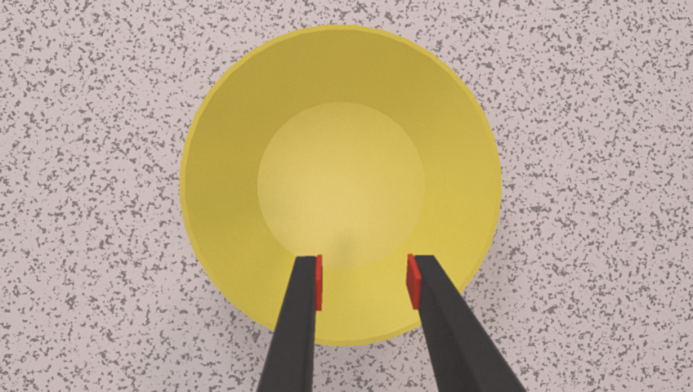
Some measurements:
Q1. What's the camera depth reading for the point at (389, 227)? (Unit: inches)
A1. 10.1 in

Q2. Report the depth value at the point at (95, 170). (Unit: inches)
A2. 9.8 in

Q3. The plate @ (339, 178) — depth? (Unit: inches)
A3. 10.1 in

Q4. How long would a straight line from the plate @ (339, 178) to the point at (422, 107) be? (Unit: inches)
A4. 2.5 in

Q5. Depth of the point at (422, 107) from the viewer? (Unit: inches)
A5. 10.0 in

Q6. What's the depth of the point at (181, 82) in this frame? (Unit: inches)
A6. 10.1 in

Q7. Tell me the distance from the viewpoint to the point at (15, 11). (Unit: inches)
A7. 9.9 in

